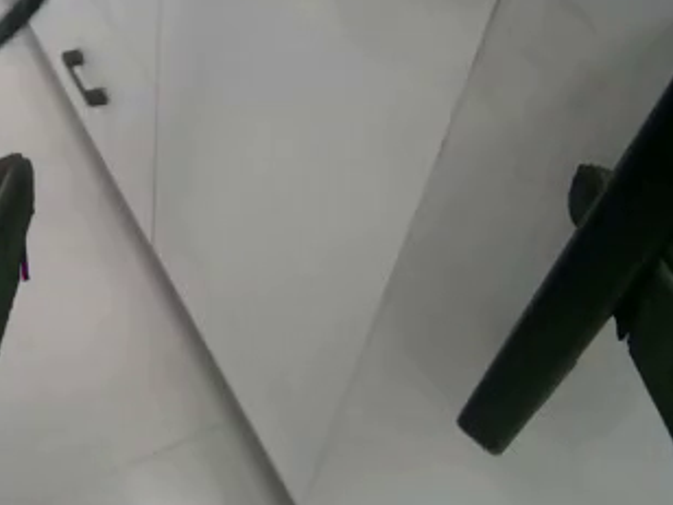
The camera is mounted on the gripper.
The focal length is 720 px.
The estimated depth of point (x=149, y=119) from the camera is 0.70 metres.
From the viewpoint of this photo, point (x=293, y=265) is 0.48 metres away.
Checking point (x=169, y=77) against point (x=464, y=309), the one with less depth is point (x=464, y=309).
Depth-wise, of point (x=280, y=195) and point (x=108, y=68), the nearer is point (x=280, y=195).
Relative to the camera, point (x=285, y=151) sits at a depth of 0.46 metres.
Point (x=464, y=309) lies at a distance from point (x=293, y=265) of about 0.17 metres.
